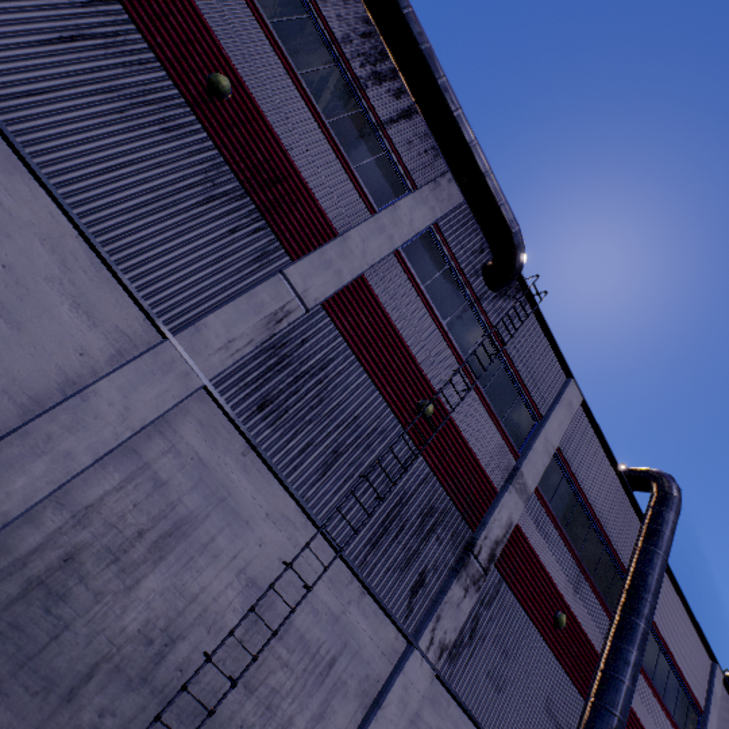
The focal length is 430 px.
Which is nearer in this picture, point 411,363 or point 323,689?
point 323,689

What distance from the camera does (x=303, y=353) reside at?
897 centimetres

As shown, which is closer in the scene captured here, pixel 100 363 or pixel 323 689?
pixel 100 363

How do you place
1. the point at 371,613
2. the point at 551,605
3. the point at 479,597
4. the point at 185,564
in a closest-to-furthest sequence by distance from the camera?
the point at 185,564 → the point at 371,613 → the point at 479,597 → the point at 551,605

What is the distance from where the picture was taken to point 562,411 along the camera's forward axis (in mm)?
13933

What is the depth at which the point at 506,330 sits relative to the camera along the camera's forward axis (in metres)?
12.8

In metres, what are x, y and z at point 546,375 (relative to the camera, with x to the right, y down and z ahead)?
(6.11, 0.39, 14.07)

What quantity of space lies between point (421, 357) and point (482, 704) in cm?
864

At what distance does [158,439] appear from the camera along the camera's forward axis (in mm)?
7212

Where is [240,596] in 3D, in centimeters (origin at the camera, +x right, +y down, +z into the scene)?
(-210, 400, 752)

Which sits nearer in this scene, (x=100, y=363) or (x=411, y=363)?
(x=100, y=363)

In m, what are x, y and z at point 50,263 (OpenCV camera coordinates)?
(-4.64, -1.49, 6.79)

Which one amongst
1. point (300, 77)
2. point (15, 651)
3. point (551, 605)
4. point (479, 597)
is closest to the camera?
point (15, 651)

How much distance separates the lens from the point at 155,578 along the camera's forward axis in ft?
22.5

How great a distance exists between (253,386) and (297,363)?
1049mm

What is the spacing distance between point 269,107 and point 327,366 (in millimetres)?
5655

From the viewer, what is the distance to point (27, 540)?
20.0 ft

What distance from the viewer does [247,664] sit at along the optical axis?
7156 mm

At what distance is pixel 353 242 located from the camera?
9920 mm

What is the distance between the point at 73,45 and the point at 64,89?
86 cm

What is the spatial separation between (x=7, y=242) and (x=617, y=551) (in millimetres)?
18737

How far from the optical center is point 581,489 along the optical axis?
14263 mm

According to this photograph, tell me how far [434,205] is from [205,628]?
35.3 ft
